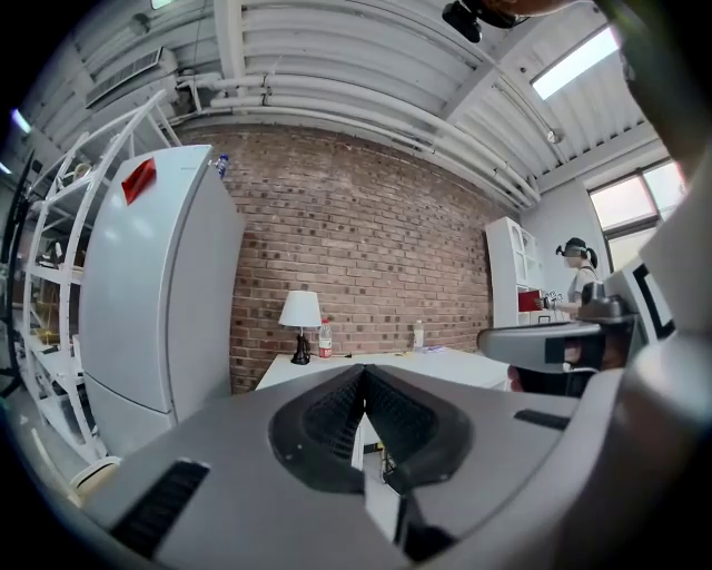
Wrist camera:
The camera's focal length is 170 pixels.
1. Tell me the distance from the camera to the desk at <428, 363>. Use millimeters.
832 mm
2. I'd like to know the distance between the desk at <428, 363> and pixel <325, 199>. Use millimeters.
1208 mm
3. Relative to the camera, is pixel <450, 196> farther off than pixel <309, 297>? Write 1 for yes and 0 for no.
1
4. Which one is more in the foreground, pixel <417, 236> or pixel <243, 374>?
pixel <243, 374>
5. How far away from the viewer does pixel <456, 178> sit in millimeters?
1560 mm
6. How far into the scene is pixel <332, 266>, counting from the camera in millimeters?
1031 mm
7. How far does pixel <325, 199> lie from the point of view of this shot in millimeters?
1074 mm
